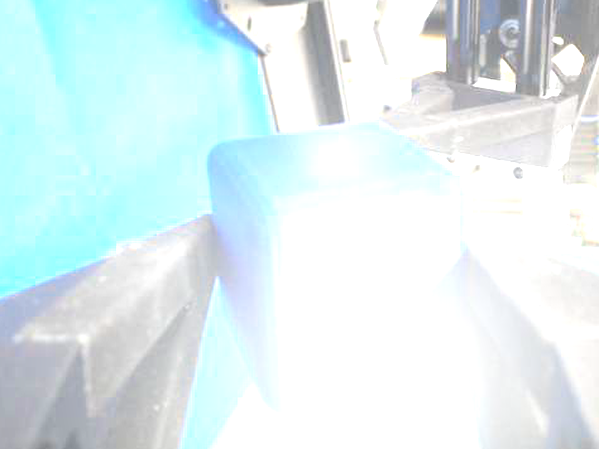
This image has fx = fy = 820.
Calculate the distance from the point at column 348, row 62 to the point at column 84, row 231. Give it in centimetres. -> roughly 69.8 cm
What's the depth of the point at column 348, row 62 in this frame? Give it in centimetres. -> 114.4 cm.
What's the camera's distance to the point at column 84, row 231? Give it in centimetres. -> Depth: 51.7 cm.
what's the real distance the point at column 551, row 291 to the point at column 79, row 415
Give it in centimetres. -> I'd say 6.1 cm.
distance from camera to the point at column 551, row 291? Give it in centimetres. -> Looks like 10.5 cm.
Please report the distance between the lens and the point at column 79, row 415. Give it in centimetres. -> Looks like 10.0 cm.
